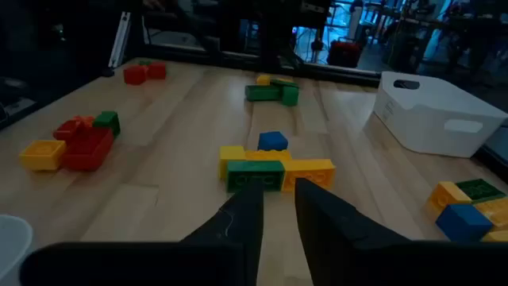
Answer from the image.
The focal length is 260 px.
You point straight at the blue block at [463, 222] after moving eight inches to the right and four inches down.
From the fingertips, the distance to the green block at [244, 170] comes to seven inches.
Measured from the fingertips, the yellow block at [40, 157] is twelve inches away.
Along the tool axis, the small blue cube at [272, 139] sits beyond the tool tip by nine inches.
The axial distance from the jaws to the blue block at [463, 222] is five inches.
